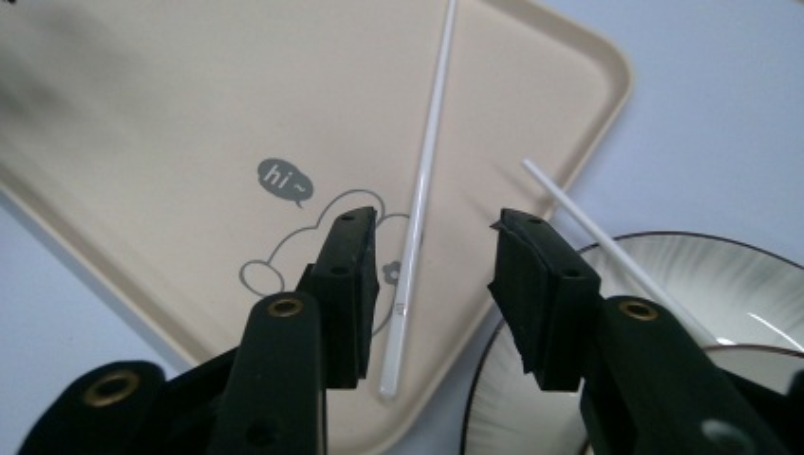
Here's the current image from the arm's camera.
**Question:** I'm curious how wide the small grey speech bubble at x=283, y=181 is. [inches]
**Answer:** 0.7 inches

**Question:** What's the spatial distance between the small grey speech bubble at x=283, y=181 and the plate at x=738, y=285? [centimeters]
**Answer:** 20.7 centimeters

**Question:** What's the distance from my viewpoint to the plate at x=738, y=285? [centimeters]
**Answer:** 17.1 centimeters

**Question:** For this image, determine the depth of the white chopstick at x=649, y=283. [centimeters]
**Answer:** 17.4 centimeters

